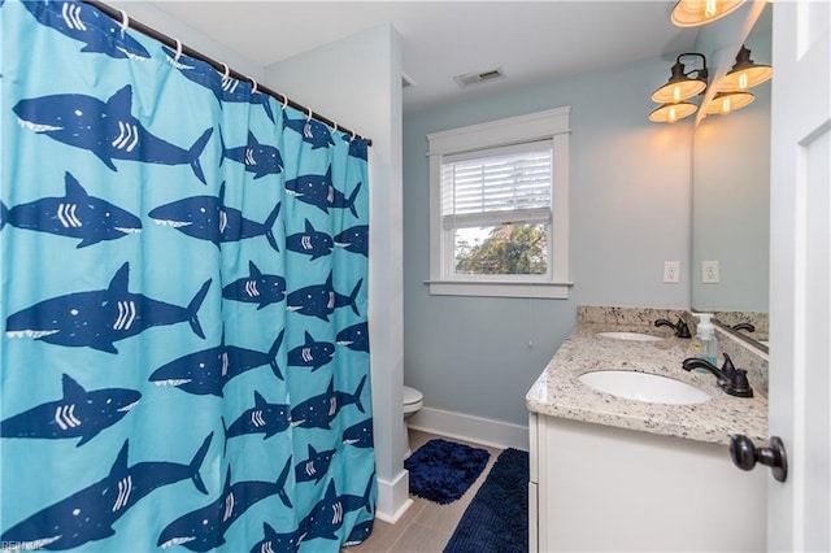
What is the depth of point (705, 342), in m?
1.249
